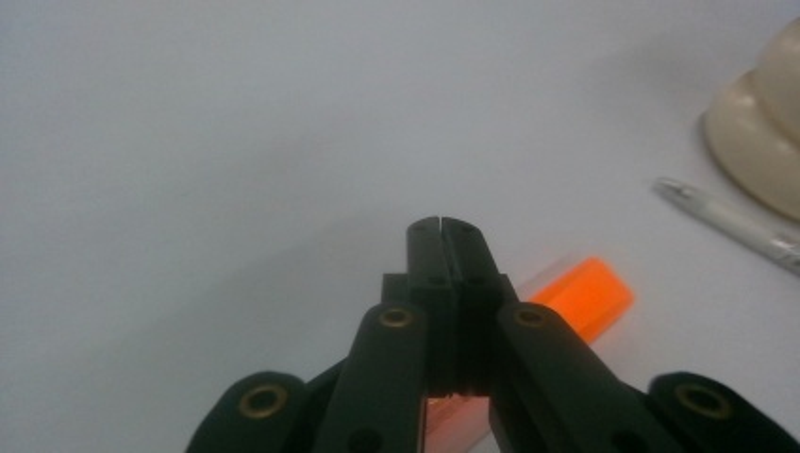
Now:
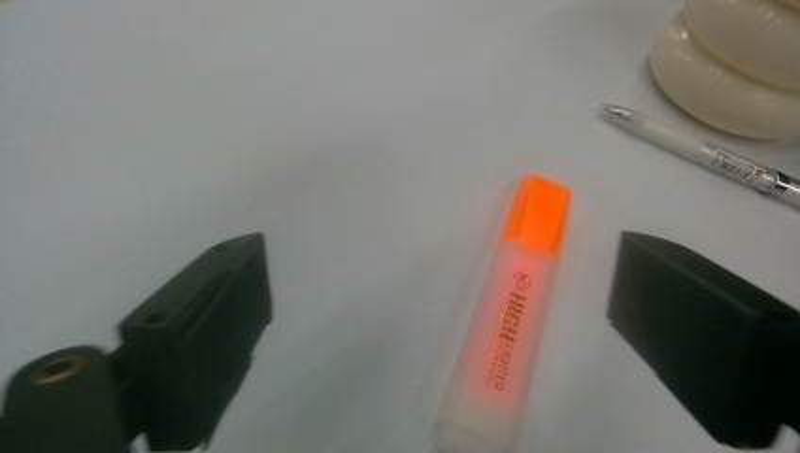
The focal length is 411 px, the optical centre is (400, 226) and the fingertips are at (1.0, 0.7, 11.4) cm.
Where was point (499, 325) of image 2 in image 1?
out of view
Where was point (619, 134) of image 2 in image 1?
[676, 213]
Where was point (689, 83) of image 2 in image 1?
[761, 163]
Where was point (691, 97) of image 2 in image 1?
[761, 177]
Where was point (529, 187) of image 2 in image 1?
[574, 276]
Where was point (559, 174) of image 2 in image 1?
[612, 262]
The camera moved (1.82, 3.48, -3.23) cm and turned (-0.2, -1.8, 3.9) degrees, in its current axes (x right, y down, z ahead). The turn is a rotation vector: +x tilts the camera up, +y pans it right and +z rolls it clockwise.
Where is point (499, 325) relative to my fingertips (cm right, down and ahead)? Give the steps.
Same point in image 1: out of view, so can't triangulate
Depth by eye: about 15.4 cm
Right of the camera = (x - centre x) * depth / focal length = (499 - 400) * 15.4 / 411 = 3.7 cm
Down from the camera = (y - centre y) * depth / focal length = (325 - 226) * 15.4 / 411 = 3.7 cm
Offset = (right, down, depth) - fingertips = (3.7, 3.7, 15.4) - (1.0, 0.7, 11.4) = (2.7, 3.0, 4.0) cm
Between the fingers? no
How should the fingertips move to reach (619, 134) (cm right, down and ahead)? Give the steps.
Same point in image 1: (676, 213)
Lens distortion: small
Without the rotation = (676, 213) rotated by (0.2, 1.8, -3.9) degrees = (694, 192)
Disparity in x = 694 - 619 = 75 px
Pixels from centre = 694 - 400 = 294 px
Depth = (focal length * move right - pixels from centre * move ahead) / disparity = (411 * 1.82 - 294 * (-3.23)) / 75 = (748.02 - (-949.62)) / 75 = 1697.64 / 75 = 22.6 cm
Right of the camera = (x - centre x) * depth / focal length = (619 - 400) * 22.6 / 411 = 12.0 cm
Down from the camera = (y - centre y) * depth / focal length = (134 - 226) * 22.6 / 411 = -5.1 cm
Offset = (right, down, depth) - fingertips = (12.0, -5.1, 22.6) - (1.0, 0.7, 11.4) = (11.0, -5.8, 11.2) cm
Between the fingers? no
